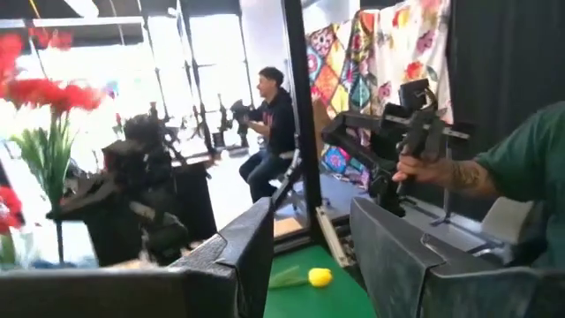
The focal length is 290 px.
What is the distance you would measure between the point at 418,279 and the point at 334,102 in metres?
3.29

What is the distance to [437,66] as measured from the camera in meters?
2.10

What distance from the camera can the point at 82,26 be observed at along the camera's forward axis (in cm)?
321.1

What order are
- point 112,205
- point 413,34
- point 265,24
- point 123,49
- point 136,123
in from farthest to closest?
point 265,24
point 123,49
point 413,34
point 136,123
point 112,205

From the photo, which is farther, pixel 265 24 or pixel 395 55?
pixel 265 24

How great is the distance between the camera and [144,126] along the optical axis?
0.48 meters

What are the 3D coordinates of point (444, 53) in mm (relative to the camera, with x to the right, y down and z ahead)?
(1143, -779, 2037)

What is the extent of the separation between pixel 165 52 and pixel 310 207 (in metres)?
3.44

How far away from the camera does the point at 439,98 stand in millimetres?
2154

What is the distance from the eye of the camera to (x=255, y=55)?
3854 mm

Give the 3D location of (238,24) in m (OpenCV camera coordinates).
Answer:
(-0.612, -1.804, 3.735)

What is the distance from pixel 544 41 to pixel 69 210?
2.21 metres

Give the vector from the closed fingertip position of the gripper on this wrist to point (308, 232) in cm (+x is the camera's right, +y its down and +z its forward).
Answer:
(5.2, 17.3, 66.5)

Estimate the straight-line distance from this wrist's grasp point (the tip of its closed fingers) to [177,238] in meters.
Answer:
0.56

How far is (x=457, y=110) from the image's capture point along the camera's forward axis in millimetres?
2081

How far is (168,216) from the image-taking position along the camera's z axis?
1.407 feet

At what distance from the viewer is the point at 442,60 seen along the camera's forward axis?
6.763ft

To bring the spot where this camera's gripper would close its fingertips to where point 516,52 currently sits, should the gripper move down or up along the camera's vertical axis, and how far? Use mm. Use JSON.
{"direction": "up", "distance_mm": 672}

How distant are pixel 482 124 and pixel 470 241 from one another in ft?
2.73

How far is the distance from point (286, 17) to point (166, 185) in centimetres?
41.6

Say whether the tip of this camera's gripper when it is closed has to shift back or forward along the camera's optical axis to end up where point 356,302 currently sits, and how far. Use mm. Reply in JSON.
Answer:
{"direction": "forward", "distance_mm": 433}

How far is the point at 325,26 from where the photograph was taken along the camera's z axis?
3.08 m

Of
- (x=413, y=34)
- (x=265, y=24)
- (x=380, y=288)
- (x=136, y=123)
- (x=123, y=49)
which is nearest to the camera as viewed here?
(x=380, y=288)

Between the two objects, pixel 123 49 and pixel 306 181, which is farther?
pixel 123 49

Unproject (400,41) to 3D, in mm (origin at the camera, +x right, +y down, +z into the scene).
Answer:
(928, -974, 2294)

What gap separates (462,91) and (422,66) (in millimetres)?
353

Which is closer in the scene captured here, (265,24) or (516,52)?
(516,52)
